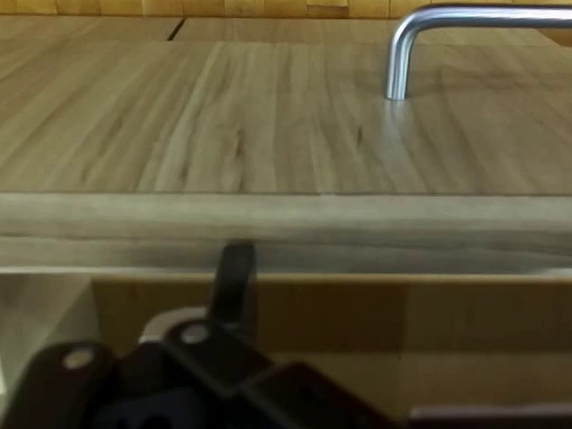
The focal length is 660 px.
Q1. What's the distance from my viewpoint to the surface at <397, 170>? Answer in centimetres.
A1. 16.3 centimetres.

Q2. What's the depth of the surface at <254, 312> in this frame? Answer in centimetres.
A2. 14.5 centimetres.

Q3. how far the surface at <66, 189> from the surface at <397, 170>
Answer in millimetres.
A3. 79 millimetres.

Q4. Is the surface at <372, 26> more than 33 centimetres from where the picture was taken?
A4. Yep.

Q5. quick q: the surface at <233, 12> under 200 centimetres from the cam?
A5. Yep.

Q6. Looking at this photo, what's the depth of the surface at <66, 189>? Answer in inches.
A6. 6.0 inches.

